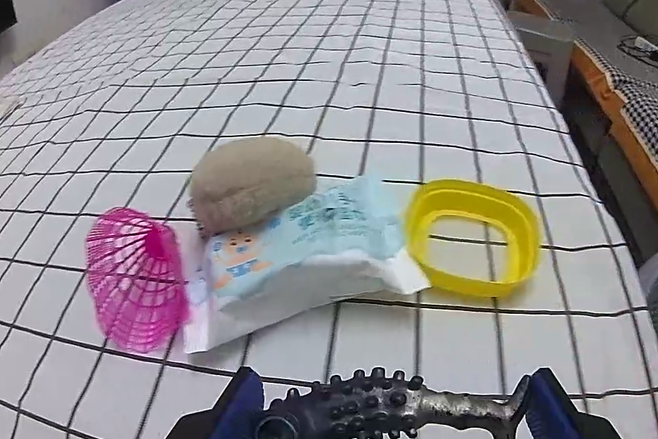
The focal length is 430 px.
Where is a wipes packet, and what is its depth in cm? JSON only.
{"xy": [333, 246], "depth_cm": 18.2}
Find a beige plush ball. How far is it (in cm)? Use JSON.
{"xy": [244, 179], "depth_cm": 18.3}
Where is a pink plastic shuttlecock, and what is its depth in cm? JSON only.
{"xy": [146, 269], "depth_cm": 20.2}
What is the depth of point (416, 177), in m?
0.28
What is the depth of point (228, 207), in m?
0.19
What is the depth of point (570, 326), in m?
0.20
